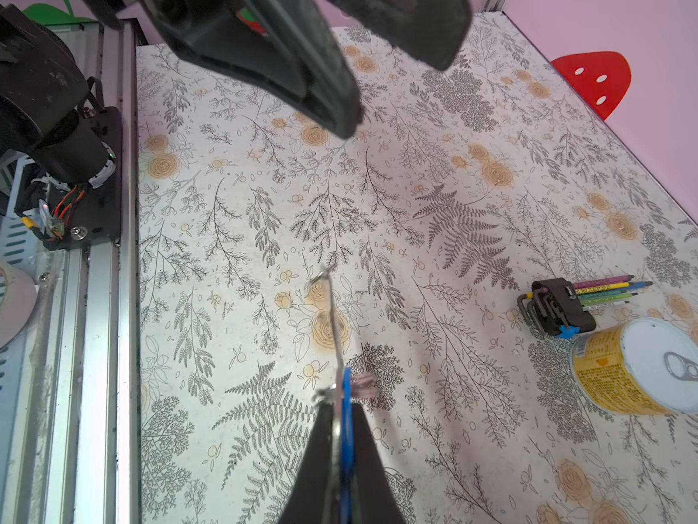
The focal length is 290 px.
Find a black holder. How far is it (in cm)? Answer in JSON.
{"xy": [551, 311], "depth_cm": 30.6}
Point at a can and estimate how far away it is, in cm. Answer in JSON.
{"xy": [638, 366], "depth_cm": 24.9}
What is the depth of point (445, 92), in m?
0.486
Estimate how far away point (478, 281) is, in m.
0.340
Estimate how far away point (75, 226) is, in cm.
32.0
